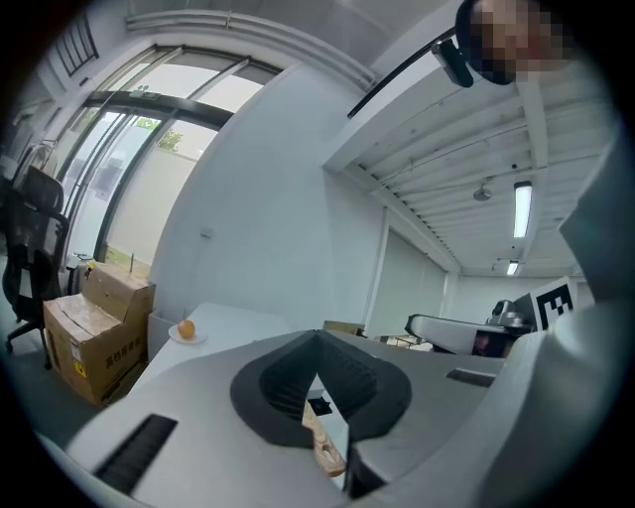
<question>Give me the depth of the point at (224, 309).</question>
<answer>roughly 95 cm</answer>
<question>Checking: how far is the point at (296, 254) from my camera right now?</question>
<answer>roughly 143 cm</answer>
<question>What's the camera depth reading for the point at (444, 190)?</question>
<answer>roughly 155 cm</answer>
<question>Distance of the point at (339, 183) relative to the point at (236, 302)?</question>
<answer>roughly 170 cm</answer>
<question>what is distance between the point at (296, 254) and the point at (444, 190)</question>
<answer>roughly 208 cm</answer>
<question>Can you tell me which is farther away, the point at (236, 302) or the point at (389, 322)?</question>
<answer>the point at (389, 322)</answer>
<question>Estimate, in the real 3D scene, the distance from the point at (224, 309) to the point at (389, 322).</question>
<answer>roughly 253 cm</answer>
